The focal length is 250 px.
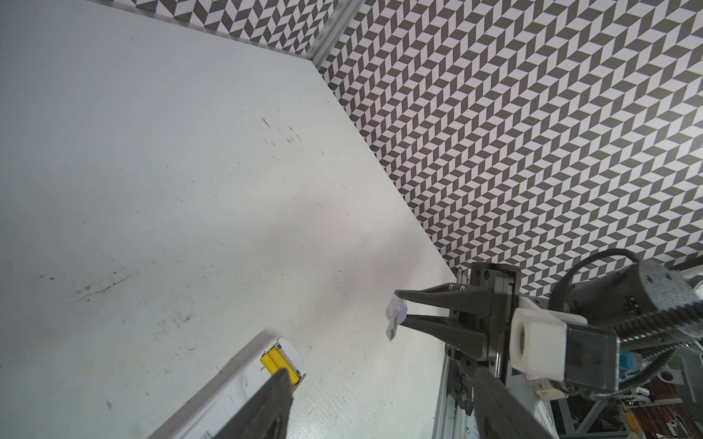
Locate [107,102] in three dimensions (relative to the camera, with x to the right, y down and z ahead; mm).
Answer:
(-280, -134, 257)

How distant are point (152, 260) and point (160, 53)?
27.8cm

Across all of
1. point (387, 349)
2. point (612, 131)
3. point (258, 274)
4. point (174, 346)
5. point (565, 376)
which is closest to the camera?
point (565, 376)

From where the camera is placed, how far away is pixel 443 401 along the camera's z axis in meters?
0.45

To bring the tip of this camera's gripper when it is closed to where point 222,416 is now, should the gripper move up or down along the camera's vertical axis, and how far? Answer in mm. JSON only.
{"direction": "down", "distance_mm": 91}

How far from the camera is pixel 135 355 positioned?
0.19m

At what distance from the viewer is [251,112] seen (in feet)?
1.33

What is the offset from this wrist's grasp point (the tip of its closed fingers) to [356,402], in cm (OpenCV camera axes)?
(-2.9, 14.5, 22.4)

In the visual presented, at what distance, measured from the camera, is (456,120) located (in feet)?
2.14

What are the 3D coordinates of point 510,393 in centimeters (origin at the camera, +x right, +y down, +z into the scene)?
(4.2, 4.6, 8.0)

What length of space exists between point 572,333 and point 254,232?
324 mm

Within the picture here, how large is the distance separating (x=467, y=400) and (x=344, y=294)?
321 mm

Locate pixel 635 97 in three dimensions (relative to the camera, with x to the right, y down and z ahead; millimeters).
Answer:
(536, -287, 521)

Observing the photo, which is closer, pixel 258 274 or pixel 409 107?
pixel 258 274

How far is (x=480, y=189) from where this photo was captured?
705 mm

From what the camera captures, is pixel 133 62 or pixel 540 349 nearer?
pixel 540 349

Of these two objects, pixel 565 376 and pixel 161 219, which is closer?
pixel 565 376

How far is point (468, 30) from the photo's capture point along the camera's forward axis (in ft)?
1.86

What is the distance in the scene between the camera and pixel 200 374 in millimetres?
216

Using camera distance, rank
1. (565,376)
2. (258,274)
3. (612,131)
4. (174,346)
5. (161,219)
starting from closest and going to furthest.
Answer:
(565,376) < (174,346) < (161,219) < (258,274) < (612,131)

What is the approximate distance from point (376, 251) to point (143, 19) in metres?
0.46

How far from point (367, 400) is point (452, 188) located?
57.5 cm

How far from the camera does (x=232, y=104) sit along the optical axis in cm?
38.1

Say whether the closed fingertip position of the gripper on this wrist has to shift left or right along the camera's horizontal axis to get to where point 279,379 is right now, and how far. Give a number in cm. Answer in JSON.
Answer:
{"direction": "left", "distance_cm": 3.3}

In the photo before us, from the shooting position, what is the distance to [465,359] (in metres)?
0.22

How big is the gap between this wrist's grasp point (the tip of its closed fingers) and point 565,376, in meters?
0.12

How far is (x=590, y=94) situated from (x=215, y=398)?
2.664 feet
